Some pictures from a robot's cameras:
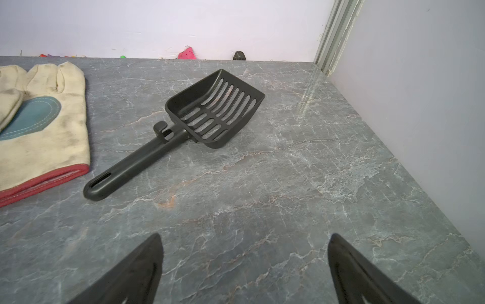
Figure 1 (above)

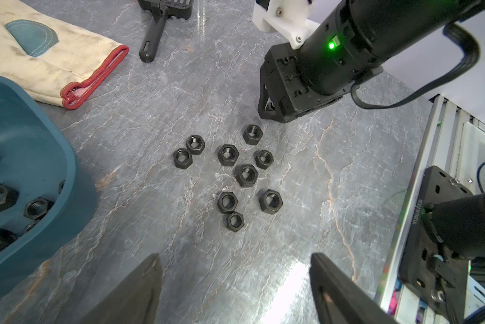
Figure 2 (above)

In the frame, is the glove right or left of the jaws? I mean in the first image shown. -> left
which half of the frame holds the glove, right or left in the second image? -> left
